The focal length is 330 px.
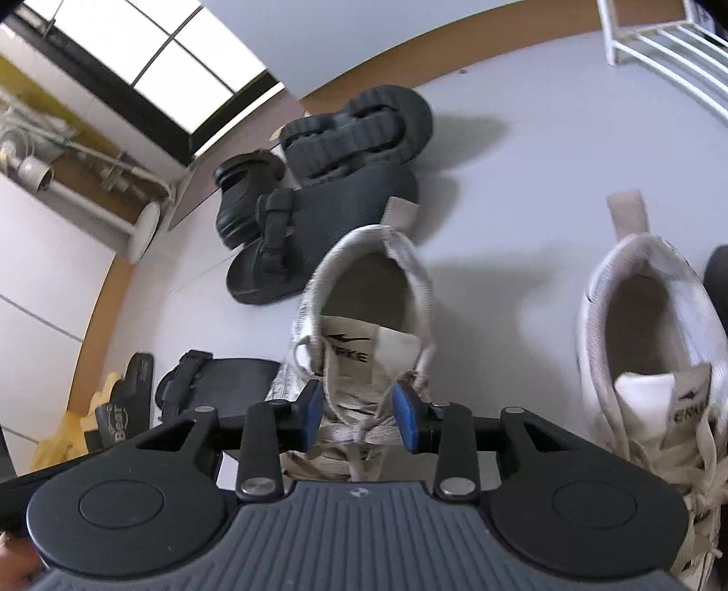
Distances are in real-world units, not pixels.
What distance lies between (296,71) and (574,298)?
1.787 ft

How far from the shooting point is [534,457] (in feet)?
0.20

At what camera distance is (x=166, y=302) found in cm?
69.6

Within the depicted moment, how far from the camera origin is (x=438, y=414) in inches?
3.67

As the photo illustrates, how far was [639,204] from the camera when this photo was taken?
119 mm

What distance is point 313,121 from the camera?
403 millimetres

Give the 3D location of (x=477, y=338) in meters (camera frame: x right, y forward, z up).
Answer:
(0.099, 0.271, -0.026)

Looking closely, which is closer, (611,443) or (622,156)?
(611,443)

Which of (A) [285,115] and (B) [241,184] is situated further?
(A) [285,115]

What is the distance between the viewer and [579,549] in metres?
0.03

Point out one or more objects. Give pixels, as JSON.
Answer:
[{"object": "patterned sneaker", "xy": [364, 318]}]

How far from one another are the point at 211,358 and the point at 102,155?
3.979 ft

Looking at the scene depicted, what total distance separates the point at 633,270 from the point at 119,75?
1464mm

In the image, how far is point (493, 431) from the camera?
0.280 ft

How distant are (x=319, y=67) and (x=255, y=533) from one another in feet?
2.03

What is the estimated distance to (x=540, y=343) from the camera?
0.782 feet

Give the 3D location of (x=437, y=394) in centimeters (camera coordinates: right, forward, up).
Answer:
(6.4, 26.8, -7.2)

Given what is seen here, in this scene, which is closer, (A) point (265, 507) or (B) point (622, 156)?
(A) point (265, 507)
